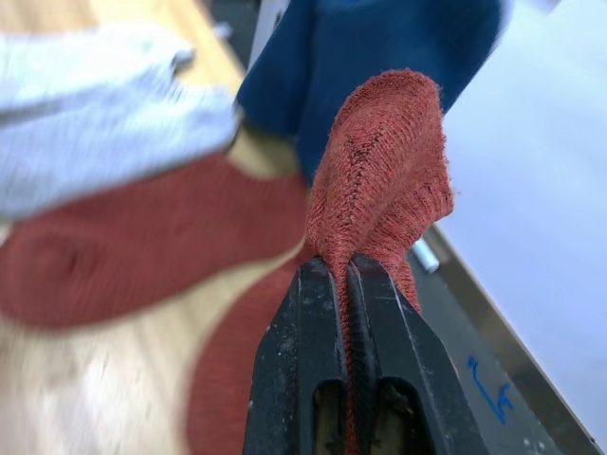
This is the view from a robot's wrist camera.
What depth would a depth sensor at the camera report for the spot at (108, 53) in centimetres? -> 30.2 centimetres
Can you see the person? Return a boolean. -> false
